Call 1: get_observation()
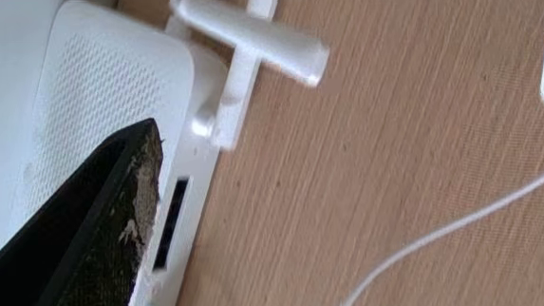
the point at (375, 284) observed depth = 300 millimetres
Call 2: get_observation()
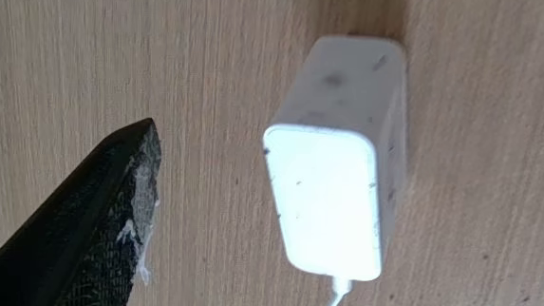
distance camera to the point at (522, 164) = 194 millimetres
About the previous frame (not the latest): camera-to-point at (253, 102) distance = 340 millimetres
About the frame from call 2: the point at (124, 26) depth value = 230 millimetres
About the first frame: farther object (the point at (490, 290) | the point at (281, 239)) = the point at (281, 239)
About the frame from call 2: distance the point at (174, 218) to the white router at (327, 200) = 105 millimetres
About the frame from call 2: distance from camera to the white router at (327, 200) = 165 millimetres
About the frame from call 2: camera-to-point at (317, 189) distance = 163 millimetres
